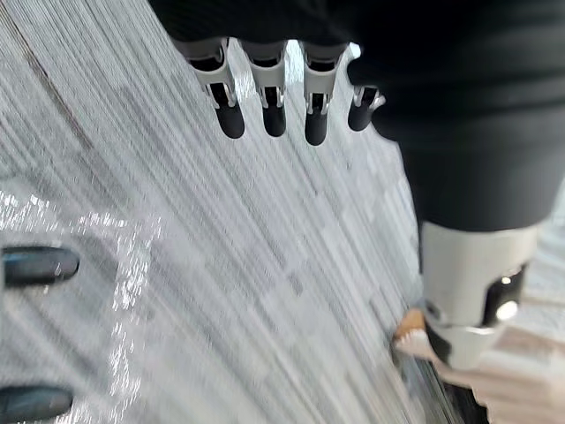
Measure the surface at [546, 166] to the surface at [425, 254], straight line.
4.9 cm
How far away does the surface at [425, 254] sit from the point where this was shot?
10.9 cm
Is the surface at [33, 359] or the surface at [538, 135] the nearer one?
the surface at [538, 135]
